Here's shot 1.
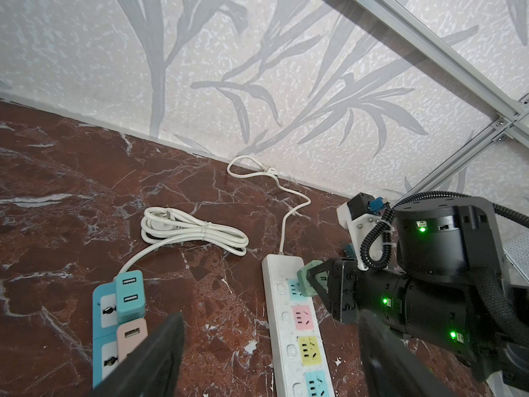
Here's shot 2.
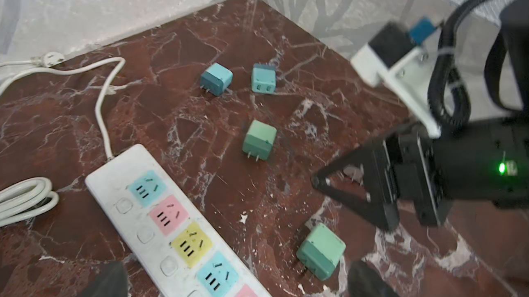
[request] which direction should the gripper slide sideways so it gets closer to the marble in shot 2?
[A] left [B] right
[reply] B
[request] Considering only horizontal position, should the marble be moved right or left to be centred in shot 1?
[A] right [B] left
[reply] A
